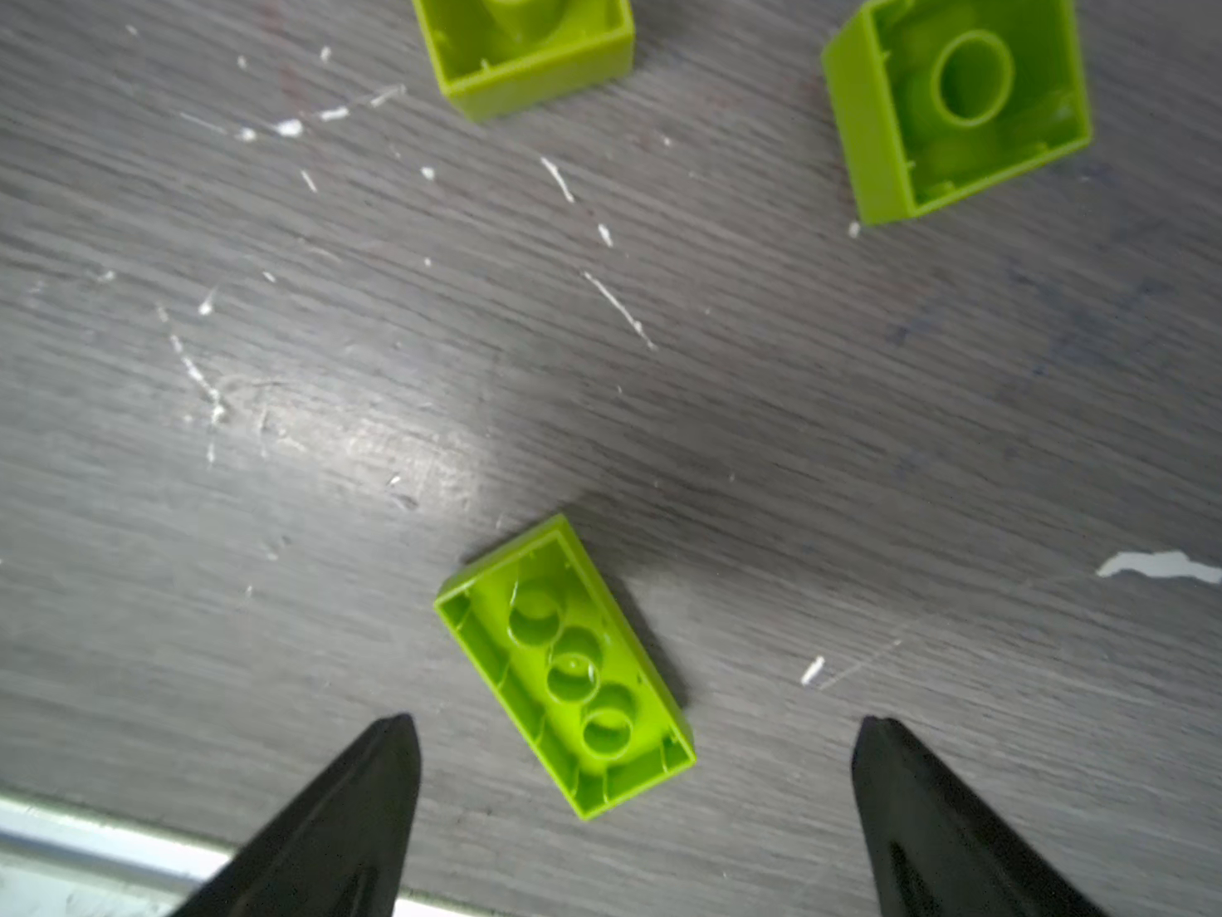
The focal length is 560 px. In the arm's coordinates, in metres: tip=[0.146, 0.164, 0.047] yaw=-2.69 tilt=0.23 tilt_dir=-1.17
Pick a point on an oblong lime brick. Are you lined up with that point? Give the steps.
Oblong lime brick: pixel (565, 672)
Where the gripper would land: (650, 607)
Gap right in the image ≈ -0.020 m
Gap up in the image ≈ -0.011 m
Image right, in the arm's axes = (cos(yaw), sin(yaw)) = (cos(-2.69), sin(-2.69)) = (-0.900, -0.436)
Image up, in the arm's axes = (-sin(yaw), cos(yaw)) = (0.436, -0.900)
Move = gap right · image right + gap up · image up = -0.020 · (-0.900, -0.436) + (-0.011) · (0.436, -0.900) = (0.013, 0.019) m
New position = tip + move = (0.146, 0.164) + (0.013, 0.019) = (0.159, 0.183) m
Length of the move = √(0.013² + 0.019²) = 0.023 m
Lined up (within 0.02 m)? 0.023 ≥ 0.02, so no
